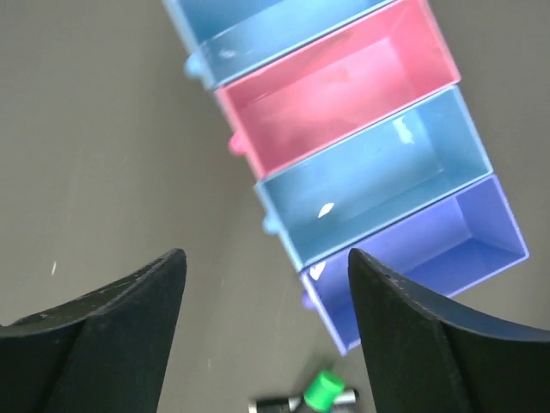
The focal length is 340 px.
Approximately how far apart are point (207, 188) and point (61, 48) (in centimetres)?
19.0

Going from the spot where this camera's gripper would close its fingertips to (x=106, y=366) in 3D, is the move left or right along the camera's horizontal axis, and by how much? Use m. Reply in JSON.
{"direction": "left", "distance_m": 0.035}

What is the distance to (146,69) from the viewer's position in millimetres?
315

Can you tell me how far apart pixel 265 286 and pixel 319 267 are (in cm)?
5.6

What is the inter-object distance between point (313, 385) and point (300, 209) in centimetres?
16.7

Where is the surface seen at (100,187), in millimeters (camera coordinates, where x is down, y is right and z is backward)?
(-21, -168, -324)

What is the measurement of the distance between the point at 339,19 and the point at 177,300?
292mm

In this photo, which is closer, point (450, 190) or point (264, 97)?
point (450, 190)

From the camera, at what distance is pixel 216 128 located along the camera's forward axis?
1.050ft

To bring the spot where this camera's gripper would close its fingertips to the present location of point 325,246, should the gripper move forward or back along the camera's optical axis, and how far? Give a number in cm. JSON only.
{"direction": "forward", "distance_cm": 12.7}

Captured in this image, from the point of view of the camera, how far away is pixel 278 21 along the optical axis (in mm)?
308

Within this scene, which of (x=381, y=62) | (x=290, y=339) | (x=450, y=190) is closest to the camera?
(x=450, y=190)

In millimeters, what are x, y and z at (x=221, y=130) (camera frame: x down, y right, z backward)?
(-75, -51, -320)

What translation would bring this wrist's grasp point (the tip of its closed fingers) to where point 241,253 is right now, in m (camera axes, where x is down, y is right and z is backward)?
(0.023, -0.029, -0.181)

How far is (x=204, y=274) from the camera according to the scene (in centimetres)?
33.1

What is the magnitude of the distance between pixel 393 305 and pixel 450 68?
0.222m

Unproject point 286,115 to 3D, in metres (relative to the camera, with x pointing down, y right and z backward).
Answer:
(-0.088, 0.011, -0.317)

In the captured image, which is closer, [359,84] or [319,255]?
[319,255]

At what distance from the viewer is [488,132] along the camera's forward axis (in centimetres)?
32.4

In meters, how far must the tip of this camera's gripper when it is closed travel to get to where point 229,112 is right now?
0.137

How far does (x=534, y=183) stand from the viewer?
0.329 m

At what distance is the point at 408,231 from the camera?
325mm

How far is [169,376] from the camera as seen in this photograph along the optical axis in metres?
0.340

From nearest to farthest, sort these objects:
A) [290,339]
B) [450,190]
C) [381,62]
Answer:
[450,190], [381,62], [290,339]

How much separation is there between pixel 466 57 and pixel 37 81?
16.07 inches

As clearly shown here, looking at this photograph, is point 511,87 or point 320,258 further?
point 511,87

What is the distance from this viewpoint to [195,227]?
12.89 inches
